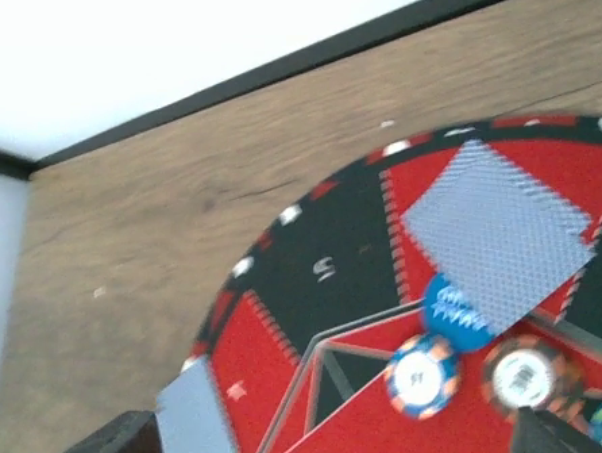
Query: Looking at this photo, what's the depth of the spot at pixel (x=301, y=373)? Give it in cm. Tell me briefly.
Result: Around 34.9 cm.
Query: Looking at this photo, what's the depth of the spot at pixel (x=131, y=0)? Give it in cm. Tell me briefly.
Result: Around 36.5 cm.
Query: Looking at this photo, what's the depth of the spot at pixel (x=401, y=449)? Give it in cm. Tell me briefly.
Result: Around 28.9 cm.
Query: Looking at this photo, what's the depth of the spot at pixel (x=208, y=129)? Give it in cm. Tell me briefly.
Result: Around 48.9 cm.
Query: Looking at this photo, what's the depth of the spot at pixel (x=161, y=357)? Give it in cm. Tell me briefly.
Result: Around 45.7 cm.
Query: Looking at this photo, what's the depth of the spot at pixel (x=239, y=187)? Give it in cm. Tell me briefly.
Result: Around 44.1 cm.
